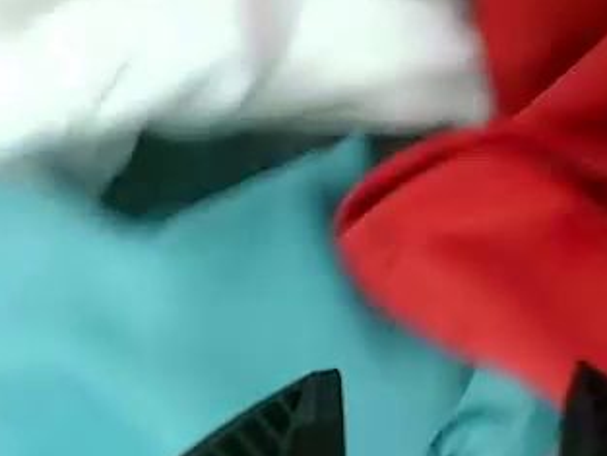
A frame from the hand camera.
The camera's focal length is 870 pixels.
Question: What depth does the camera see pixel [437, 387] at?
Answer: Close to 20.7cm.

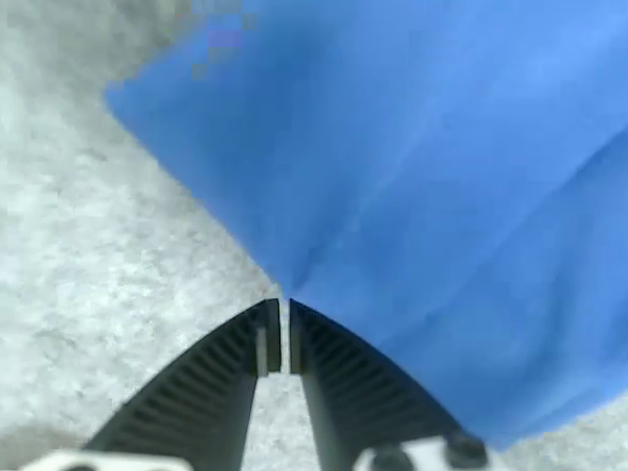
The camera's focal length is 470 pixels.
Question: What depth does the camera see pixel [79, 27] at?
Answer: Close to 11.9cm.

